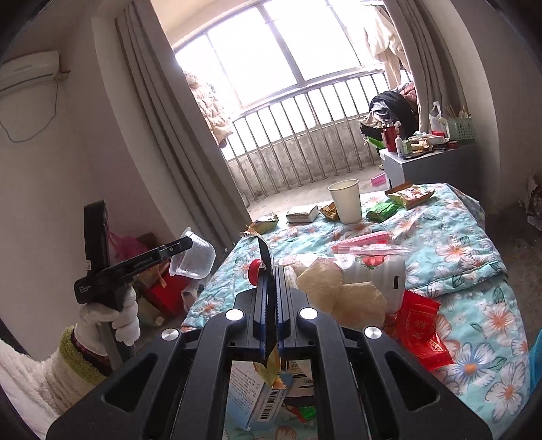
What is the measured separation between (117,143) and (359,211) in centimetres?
138.7

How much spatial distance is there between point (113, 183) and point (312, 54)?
2.364 m

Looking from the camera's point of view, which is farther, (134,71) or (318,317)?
(134,71)

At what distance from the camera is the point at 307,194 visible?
2.131 metres

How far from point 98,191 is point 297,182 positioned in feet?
6.880

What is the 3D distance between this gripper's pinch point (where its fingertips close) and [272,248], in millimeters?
352

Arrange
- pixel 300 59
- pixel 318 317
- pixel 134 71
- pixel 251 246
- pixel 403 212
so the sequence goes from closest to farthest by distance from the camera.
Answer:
pixel 318 317
pixel 403 212
pixel 251 246
pixel 134 71
pixel 300 59

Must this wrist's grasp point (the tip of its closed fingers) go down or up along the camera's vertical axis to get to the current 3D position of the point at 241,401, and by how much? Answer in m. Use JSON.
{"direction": "down", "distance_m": 0.136}

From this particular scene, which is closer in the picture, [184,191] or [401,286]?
[401,286]

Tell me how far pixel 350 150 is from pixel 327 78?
86.8cm

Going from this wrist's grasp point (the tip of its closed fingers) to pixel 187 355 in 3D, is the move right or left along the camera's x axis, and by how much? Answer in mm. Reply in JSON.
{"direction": "left", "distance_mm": 28}

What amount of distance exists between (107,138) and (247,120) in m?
1.605

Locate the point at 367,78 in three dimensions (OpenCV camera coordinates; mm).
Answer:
(1054, -1552, 1631)

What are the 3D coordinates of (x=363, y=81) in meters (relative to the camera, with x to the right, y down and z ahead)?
(1.018, -1.519, 1.662)

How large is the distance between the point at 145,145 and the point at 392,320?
4.937ft

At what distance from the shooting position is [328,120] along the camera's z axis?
2004 millimetres

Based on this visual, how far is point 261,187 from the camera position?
2.631 metres

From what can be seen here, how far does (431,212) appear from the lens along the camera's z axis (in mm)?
326

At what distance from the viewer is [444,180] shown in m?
0.795

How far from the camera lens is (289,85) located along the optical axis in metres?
1.999

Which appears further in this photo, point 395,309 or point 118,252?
point 118,252

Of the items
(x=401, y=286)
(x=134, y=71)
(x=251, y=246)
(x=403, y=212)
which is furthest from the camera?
(x=134, y=71)

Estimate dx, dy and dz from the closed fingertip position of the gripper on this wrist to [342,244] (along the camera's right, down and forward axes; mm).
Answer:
(96, -10, 130)

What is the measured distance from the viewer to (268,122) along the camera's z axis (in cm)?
216.7

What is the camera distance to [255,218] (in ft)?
6.979

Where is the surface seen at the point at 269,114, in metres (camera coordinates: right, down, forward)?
(0.014, -1.226, 2.116)

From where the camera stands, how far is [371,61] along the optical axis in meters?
1.546
